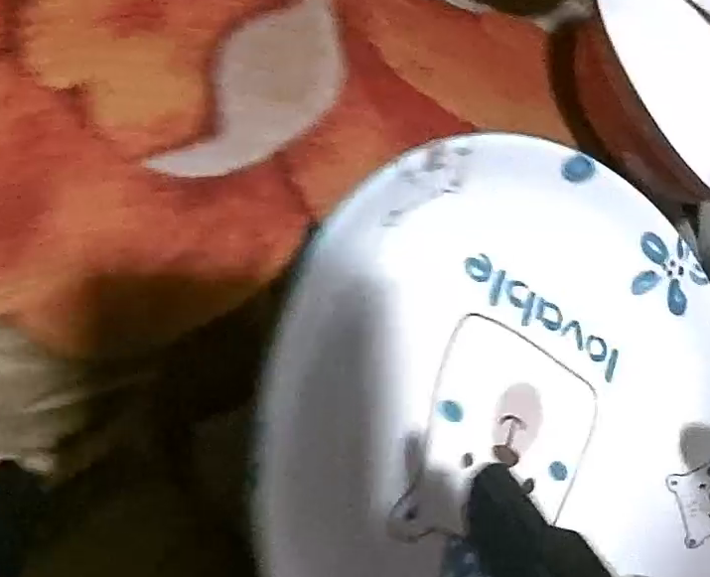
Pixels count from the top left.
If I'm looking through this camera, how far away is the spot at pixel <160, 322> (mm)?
156 mm
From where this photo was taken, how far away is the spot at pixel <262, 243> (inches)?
6.8 in
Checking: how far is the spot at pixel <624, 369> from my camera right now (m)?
0.195 m
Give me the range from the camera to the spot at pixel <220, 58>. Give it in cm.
18.5 cm
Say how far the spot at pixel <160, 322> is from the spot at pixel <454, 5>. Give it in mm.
177 mm
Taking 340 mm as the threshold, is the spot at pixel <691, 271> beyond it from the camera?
no
